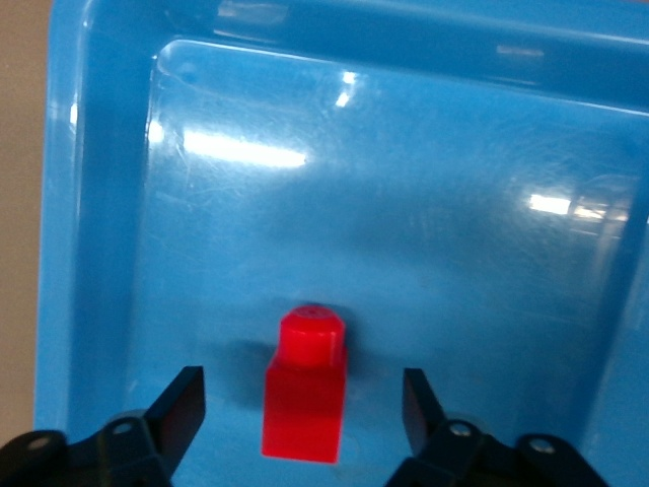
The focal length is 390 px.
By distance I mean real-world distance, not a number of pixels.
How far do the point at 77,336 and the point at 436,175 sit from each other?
16.4 cm

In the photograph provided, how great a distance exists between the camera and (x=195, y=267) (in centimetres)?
17.8

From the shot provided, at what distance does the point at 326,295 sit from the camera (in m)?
0.18

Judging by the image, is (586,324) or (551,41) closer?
(551,41)

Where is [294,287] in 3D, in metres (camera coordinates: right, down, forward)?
(-0.015, 0.018, 0.177)

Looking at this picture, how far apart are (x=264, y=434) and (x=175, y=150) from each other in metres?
0.12

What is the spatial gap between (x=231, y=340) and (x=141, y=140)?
9.7 cm

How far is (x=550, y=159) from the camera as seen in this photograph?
0.529 feet

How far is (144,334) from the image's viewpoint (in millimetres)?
185

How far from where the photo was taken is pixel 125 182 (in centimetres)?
16.5

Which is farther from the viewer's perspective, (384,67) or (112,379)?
(112,379)

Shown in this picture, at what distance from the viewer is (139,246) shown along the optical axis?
177 millimetres

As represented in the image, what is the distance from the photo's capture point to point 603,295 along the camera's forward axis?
0.17m

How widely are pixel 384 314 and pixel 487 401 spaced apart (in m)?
0.06

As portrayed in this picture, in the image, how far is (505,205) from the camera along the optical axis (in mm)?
165

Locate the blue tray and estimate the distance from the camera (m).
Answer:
[100,203], 0.159 m

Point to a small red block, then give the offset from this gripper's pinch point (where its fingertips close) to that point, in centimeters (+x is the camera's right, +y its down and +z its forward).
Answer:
[304,397], offset (0.1, -0.4, -1.0)

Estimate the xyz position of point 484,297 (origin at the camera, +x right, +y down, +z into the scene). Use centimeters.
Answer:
(6.9, 2.2, 17.2)

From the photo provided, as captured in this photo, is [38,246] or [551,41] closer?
[551,41]
